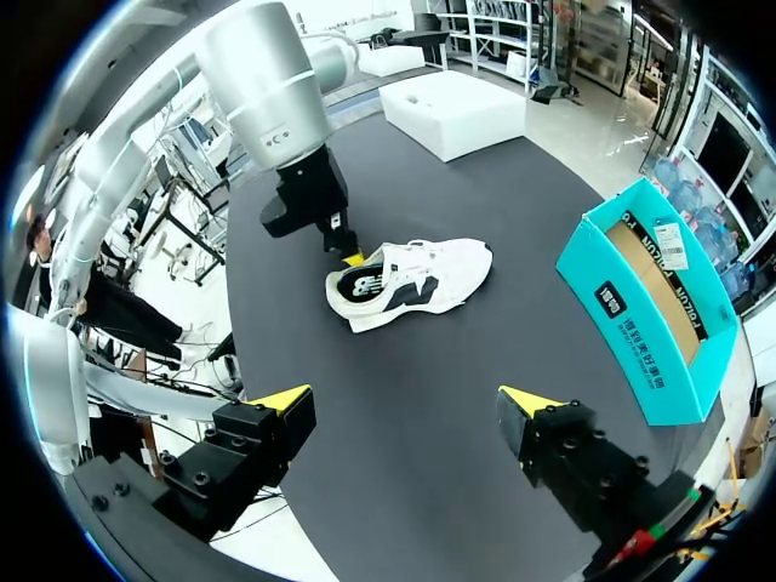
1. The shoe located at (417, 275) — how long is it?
11.4 inches
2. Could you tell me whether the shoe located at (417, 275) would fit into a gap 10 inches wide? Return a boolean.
True
